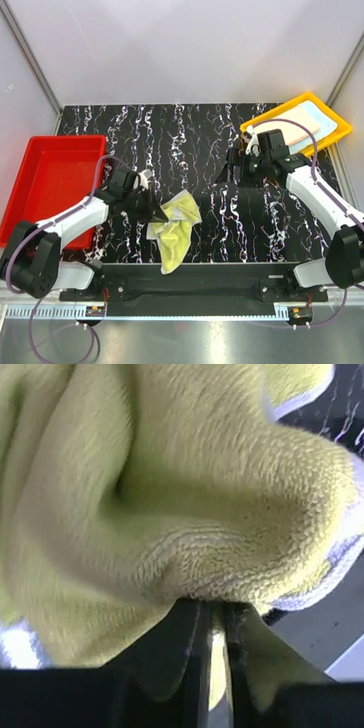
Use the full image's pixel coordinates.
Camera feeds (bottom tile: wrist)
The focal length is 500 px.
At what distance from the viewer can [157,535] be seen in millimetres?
128

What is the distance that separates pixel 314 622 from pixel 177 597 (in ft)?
0.919

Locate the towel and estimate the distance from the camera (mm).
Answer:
[146, 435], 136 mm

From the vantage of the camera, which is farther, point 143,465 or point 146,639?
point 143,465

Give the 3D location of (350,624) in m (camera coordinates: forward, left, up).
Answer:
(0.439, -0.153, -0.071)

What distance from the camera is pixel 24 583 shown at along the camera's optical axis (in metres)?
0.152

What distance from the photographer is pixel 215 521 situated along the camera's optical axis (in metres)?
0.129

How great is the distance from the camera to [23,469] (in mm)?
151

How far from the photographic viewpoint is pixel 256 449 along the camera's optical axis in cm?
12.1

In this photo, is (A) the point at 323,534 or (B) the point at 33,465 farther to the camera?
(B) the point at 33,465

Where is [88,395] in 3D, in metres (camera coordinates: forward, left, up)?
(0.135, 0.025, 0.041)

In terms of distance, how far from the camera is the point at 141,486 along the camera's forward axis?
0.465 feet

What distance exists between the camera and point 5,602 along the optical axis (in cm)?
17.7

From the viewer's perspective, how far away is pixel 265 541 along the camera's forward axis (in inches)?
4.82

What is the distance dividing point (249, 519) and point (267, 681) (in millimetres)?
58

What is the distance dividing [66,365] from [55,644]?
0.084 metres

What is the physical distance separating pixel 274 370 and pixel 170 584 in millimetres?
104

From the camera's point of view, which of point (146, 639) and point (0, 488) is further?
point (0, 488)
